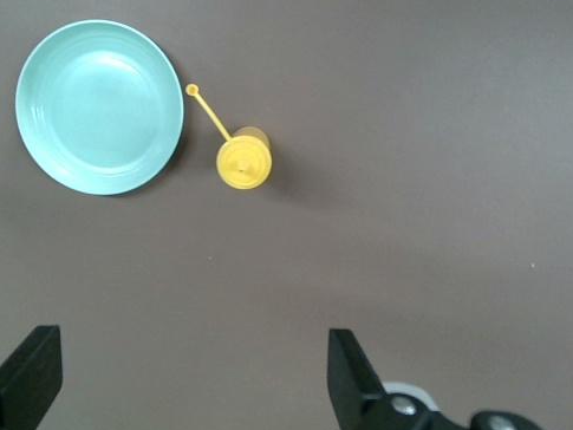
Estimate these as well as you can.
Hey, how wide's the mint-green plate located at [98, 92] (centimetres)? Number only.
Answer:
19.6
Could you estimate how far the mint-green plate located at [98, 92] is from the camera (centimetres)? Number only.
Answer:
53.8
